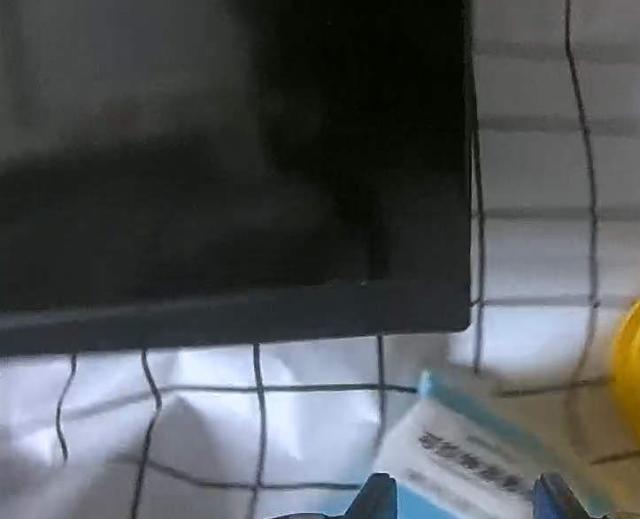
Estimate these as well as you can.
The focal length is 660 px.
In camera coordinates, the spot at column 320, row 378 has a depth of 24.4 centimetres.
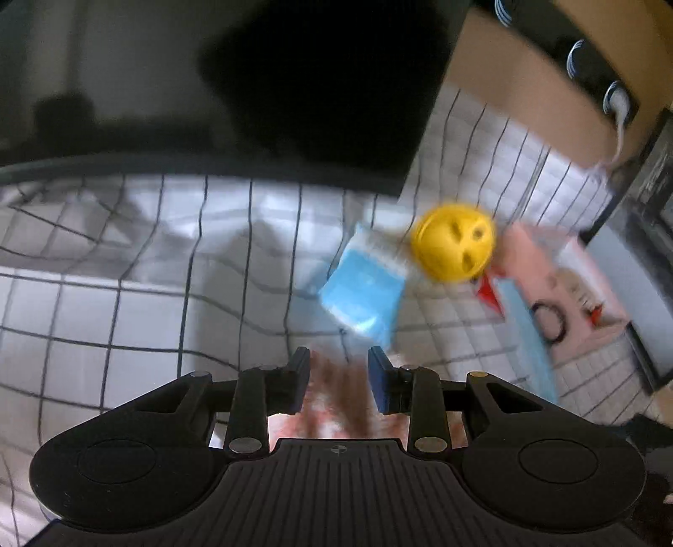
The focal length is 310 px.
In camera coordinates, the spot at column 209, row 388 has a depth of 8.3 centimetres.
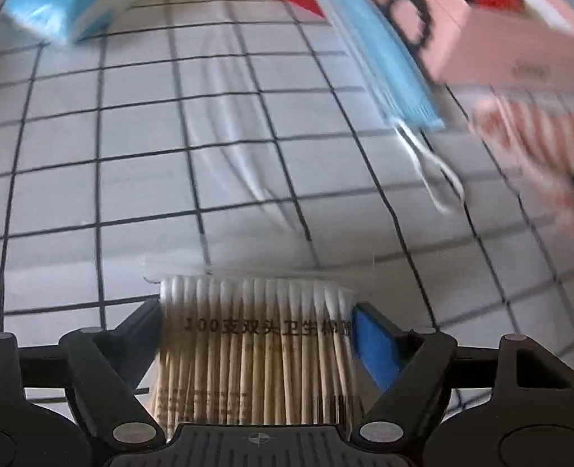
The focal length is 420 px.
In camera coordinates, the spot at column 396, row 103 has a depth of 24.9 centimetres.
